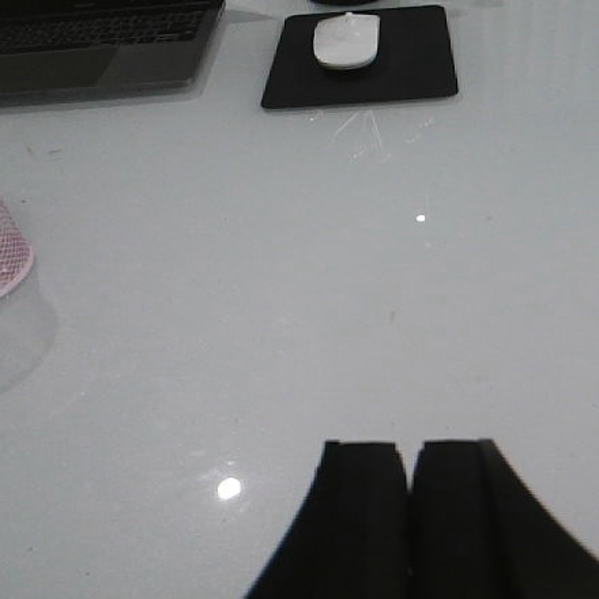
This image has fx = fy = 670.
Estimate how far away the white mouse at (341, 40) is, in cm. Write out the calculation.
Actual size ≈ 5.9 cm
Opposite edges: (313, 39), (377, 43)
Size in pixels = √((377 - 313)² + (43 - 39)²) = 64 px
Depth = focal length × actual size / size in pixels = 670 × 5.9 / 64 = 61.8 cm
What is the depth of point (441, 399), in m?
0.323
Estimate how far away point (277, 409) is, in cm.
32.5
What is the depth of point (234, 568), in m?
0.267
